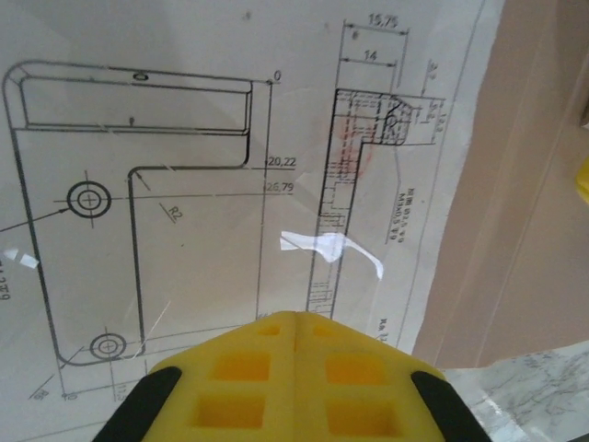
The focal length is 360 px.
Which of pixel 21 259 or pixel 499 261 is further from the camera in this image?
pixel 499 261

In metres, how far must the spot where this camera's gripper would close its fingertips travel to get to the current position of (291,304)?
0.016

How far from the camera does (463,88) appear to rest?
0.102m

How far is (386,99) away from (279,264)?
2.10 inches

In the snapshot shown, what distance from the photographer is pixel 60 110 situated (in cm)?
7.0

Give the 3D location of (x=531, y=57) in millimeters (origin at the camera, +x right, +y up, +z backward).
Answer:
(71, 48, -106)

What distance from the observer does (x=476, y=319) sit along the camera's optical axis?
0.150 m

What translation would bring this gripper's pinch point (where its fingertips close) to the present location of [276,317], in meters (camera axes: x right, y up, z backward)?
(-0.005, 0.006, 0.009)

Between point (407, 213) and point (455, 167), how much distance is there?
0.021 m

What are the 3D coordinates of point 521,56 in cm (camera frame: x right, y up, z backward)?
(6.7, 4.8, -10.5)

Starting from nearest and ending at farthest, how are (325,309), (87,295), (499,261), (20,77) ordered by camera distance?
(20,77) → (87,295) → (325,309) → (499,261)

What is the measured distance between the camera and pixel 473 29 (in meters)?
0.096

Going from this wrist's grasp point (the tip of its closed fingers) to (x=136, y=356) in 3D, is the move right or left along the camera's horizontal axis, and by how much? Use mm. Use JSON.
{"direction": "left", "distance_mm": 44}

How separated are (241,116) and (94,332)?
65 mm

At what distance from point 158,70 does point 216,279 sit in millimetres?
53

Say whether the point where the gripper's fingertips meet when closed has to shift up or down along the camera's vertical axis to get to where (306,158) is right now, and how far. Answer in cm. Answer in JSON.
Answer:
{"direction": "up", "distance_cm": 4.5}

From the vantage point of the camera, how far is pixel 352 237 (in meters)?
0.108

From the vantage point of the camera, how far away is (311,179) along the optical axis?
9.6 centimetres

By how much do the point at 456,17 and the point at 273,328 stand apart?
0.297ft

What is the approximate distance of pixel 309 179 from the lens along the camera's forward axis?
95 millimetres

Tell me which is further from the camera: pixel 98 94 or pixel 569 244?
pixel 569 244

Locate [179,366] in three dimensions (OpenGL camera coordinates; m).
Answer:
(-0.021, -0.027, -0.064)

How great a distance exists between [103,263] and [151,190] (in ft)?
0.070

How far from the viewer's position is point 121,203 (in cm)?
8.0

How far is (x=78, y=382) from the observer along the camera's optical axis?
3.69 inches

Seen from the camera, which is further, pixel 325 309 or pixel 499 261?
pixel 499 261

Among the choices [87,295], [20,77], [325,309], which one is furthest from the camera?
[325,309]
